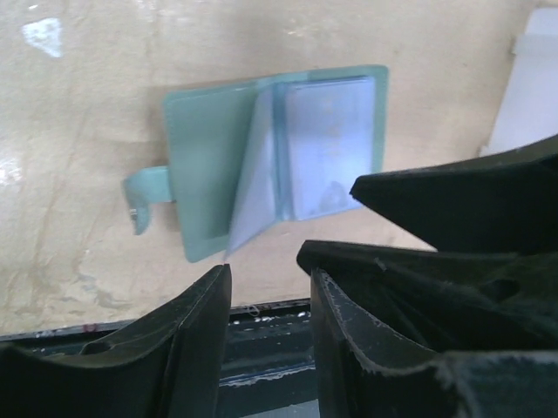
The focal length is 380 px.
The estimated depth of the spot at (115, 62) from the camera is 20 cm.
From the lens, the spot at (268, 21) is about 22 cm away.
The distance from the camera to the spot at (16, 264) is 22 cm.
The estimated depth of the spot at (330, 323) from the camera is 9 cm.
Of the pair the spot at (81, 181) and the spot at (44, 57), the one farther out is the spot at (81, 181).
